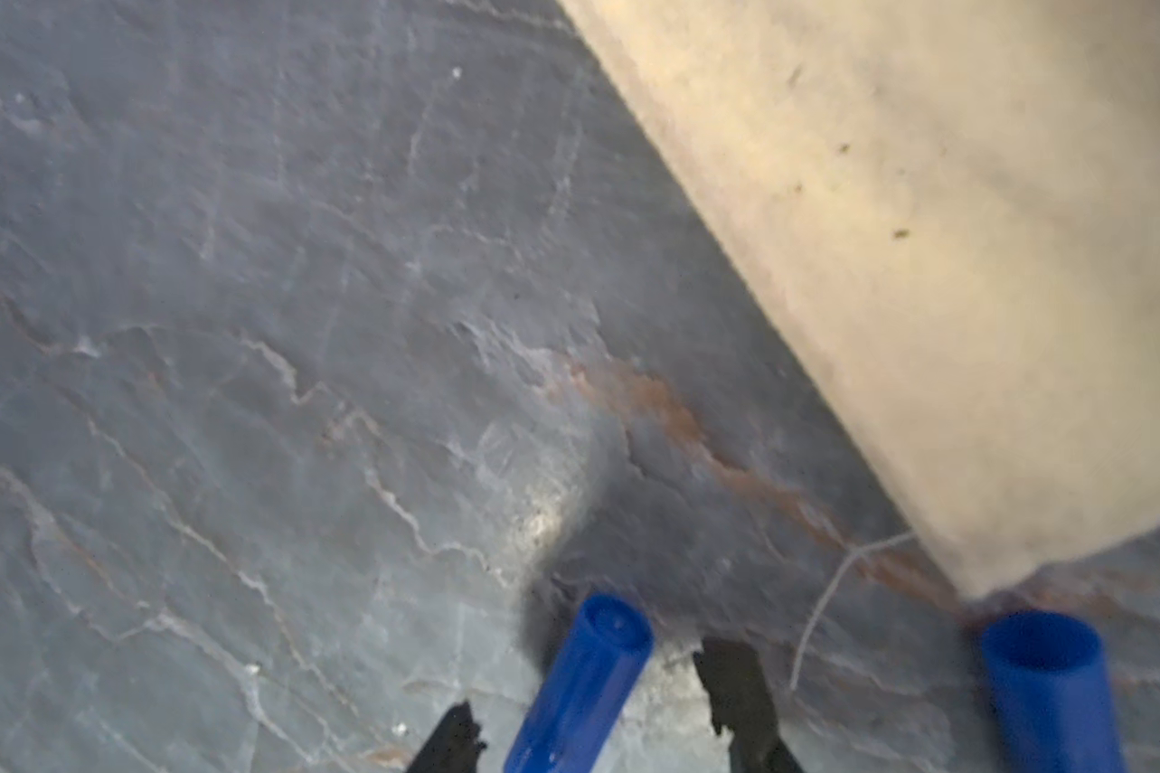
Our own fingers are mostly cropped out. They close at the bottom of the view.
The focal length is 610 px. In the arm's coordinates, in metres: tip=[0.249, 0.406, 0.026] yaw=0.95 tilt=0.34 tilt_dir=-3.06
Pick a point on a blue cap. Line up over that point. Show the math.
Blue cap: at (1040, 647)
Spot straight below the gripper: (598, 729)
Gap right in the picture ≈ 0.061 m
Gap up in the picture ≈ 0.020 m
Picture right, in the arm's axes = (cos(yaw), sin(yaw)) = (cos(0.95), sin(0.95)) = (0.582, 0.813)
Picture up, in the arm's axes = (-sin(yaw), cos(yaw)) = (-0.813, 0.582)
Move = gap right * picture right + gap up * picture up = 0.061 * (0.582, 0.813) + 0.020 * (-0.813, 0.582) = (0.019, 0.061) m
New position = tip + move = (0.249, 0.406) + (0.019, 0.061) = (0.268, 0.467) m
Length of the move = sqrt(0.019^2 + 0.061^2) = 0.064 m
Lined up to begin with (within 0.02 m)? 0.064 >= 0.02, so no
